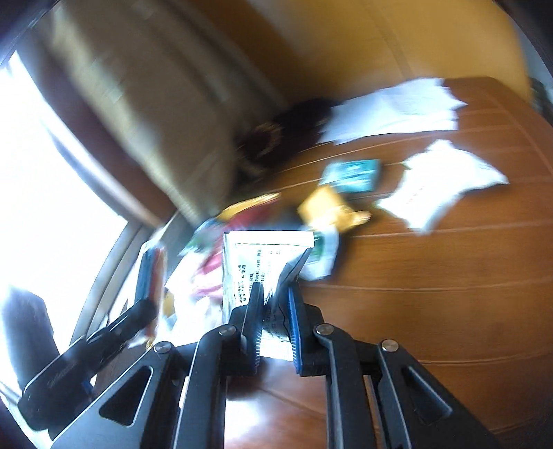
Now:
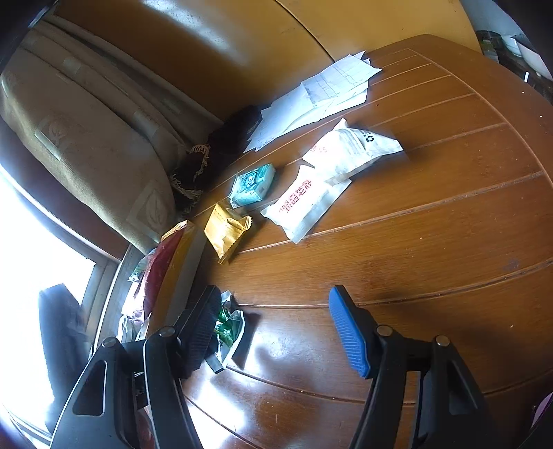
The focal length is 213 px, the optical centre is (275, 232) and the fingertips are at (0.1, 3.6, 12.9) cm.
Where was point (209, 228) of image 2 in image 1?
[314, 208]
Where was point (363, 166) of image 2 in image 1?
[481, 187]
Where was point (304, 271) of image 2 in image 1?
[431, 260]
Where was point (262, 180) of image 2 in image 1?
[372, 172]
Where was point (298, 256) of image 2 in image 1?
[423, 247]
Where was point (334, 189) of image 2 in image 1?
[451, 198]
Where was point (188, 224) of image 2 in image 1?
[278, 199]
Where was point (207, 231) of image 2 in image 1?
[309, 210]
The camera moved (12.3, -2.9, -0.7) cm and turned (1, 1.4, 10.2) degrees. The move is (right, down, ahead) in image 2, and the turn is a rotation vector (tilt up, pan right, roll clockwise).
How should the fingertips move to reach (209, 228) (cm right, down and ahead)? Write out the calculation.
Match in image 1: (314, 208)
Lens distortion: small
With the camera's turn undone = (314, 208) rotated by (-1, -1.4, -10.2) degrees = (304, 206)
Disparity in x = 304 − 209 = 95 px
Pixels from centre = 304 − 275 = 29 px
Depth = (focal length × move right − pixels from centre × move ahead) ÷ disparity = (213 × 12.3 − 29 × (-0.7)) ÷ 95 = (2619.9 − (-20.3)) ÷ 95 = 2640.2 ÷ 95 = 27.8 cm
Right of the camera ≈ -8.8 cm
Down from the camera ≈ -0.6 cm
Offset = (right, down, depth) − fingertips = (-8.8, -0.6, 27.8) − (0.1, 3.6, 12.9) = (-8.9, -4.2, 14.9) cm
Is that point where the fingertips would close? no
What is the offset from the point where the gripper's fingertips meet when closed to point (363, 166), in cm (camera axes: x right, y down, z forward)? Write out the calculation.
Match in image 1: (481, 187)
Lens distortion: too large to triangulate
Depth by eye ≈ 14.4 cm
Right of the camera ≈ 6.5 cm
Down from the camera ≈ -5.0 cm
Offset = (right, down, depth) − fingertips = (6.5, -5.0, 14.4) − (0.1, 3.6, 12.9) = (6.4, -8.6, 1.5) cm
Is that point where the fingertips would close? no
